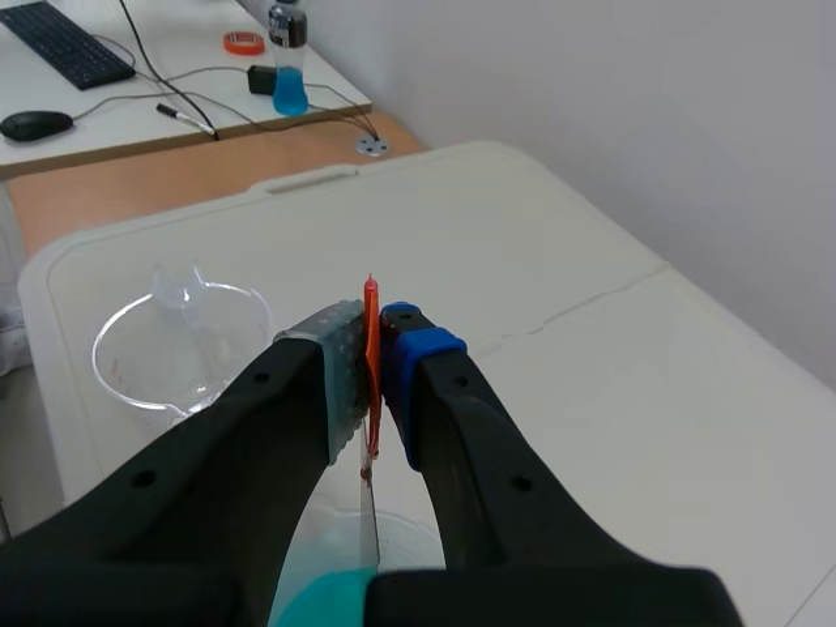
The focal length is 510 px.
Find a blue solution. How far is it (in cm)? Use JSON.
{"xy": [289, 94], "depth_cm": 100.0}
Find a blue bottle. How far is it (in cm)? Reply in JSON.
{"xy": [289, 20], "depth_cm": 88.6}
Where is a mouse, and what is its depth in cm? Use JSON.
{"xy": [28, 124], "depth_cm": 82.9}
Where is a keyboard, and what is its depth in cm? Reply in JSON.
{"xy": [45, 29], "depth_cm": 106.4}
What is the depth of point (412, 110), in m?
1.013
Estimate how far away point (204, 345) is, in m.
0.383
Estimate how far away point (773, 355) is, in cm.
47.0
